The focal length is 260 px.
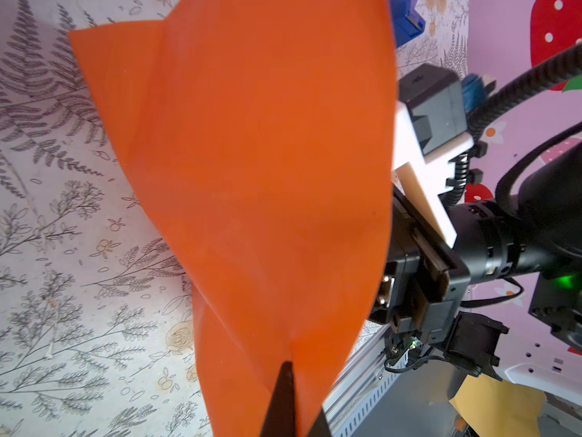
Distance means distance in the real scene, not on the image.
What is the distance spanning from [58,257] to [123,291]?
0.156 feet

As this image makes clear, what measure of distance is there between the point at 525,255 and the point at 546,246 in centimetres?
1.7

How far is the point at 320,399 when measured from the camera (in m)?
0.070

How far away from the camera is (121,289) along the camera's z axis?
0.673 ft

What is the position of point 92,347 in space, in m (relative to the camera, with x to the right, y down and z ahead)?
(-0.150, 0.091, 0.198)

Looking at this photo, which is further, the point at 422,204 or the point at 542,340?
the point at 542,340

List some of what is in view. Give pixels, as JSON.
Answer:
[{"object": "orange sheet", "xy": [257, 162]}]

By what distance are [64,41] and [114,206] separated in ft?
0.333

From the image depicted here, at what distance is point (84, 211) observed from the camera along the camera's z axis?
0.611ft

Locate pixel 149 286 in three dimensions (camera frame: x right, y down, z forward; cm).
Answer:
(-11.7, 5.3, 21.6)

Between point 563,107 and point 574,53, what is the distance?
1.919 ft

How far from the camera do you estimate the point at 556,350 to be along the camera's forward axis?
1.083 ft

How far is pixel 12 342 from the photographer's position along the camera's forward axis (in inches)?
6.73

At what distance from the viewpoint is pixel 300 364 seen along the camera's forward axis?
0.275 feet

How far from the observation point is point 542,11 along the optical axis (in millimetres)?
478

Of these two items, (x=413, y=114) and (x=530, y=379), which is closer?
(x=413, y=114)

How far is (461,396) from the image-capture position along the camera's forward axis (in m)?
0.712

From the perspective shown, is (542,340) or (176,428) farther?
(542,340)
